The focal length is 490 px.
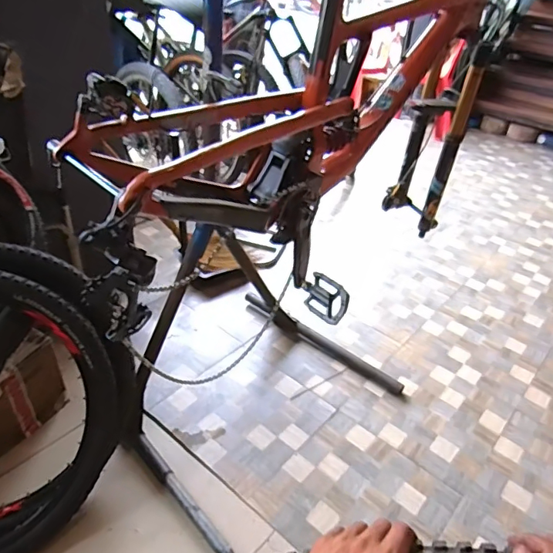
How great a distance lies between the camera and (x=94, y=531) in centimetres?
112.5

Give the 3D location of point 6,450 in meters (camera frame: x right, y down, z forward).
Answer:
(-0.691, 0.446, 1.264)

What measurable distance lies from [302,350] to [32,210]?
0.949 m

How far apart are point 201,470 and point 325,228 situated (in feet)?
4.981

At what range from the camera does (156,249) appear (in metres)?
2.159

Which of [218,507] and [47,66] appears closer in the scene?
[218,507]

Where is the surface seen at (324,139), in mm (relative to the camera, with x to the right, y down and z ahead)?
(92, -265, 933)

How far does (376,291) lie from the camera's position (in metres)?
2.044

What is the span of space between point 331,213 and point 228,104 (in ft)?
5.991

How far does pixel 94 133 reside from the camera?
2.276 ft

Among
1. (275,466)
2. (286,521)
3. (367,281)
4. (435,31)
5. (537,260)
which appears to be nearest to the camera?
(435,31)

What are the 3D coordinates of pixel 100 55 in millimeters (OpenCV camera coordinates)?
(-582, -731, 1598)

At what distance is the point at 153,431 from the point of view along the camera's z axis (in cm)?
137.2

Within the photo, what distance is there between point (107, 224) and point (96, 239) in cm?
2.3

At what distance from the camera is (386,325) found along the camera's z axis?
1.870 m

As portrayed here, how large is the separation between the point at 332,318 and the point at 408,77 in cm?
58.4

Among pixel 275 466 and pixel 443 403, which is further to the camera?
pixel 443 403

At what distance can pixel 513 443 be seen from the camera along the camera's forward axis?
143.7 centimetres

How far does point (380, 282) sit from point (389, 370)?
1.779 ft

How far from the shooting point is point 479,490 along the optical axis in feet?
4.310

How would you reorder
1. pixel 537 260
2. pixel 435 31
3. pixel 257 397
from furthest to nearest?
pixel 537 260 > pixel 257 397 > pixel 435 31

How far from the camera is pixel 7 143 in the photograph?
1321 millimetres

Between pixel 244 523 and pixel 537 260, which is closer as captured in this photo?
pixel 244 523
